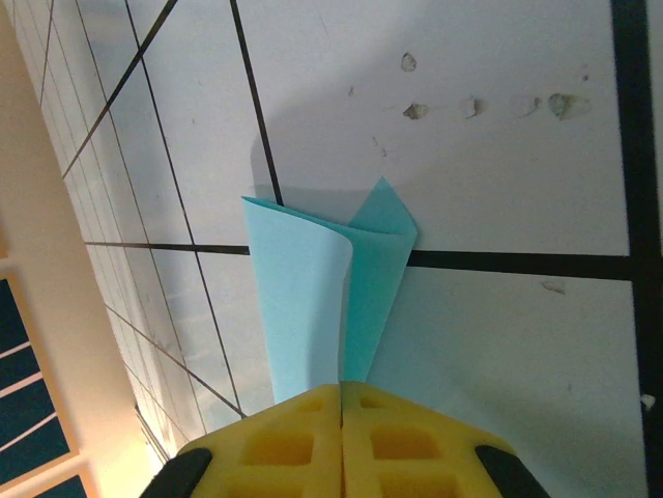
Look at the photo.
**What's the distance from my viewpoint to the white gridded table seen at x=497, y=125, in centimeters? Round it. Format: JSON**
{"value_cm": 7}

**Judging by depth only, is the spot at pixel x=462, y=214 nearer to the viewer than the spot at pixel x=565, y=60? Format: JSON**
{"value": false}

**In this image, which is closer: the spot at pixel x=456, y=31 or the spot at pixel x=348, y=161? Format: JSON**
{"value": "spot at pixel x=456, y=31"}

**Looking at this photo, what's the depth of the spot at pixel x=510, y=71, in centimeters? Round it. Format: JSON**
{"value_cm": 7}

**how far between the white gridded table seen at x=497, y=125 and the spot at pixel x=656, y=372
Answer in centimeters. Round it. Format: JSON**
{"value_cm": 5}

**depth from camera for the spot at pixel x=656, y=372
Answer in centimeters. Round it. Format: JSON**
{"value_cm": 6}

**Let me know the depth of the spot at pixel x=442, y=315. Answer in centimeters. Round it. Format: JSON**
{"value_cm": 9}

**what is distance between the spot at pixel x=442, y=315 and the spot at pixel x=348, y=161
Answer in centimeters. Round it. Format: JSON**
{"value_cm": 4}

